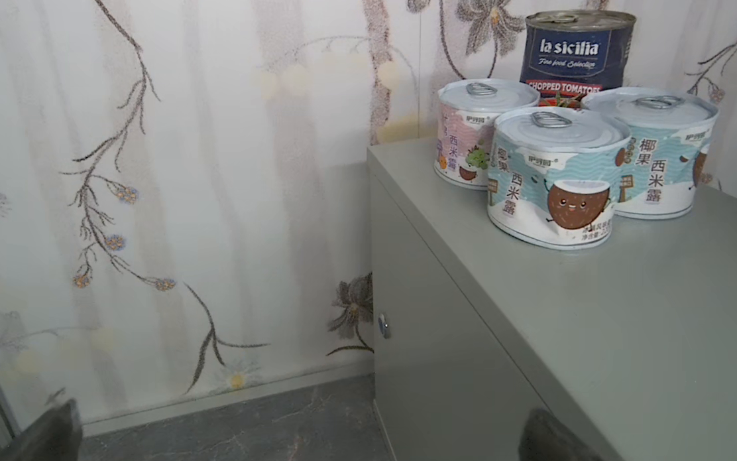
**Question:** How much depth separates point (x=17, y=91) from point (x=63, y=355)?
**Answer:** 6.2 in.

